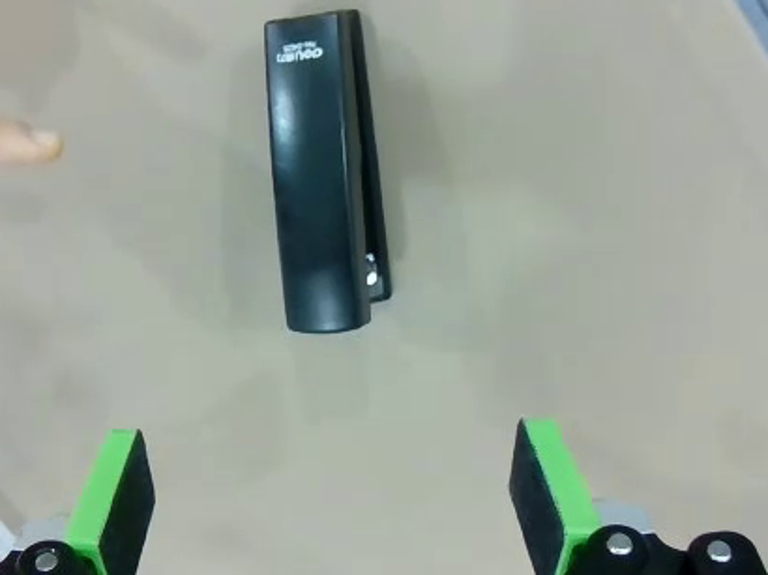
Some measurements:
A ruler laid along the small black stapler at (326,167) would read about 11.0 centimeters.
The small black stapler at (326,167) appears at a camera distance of 22.7 centimeters.
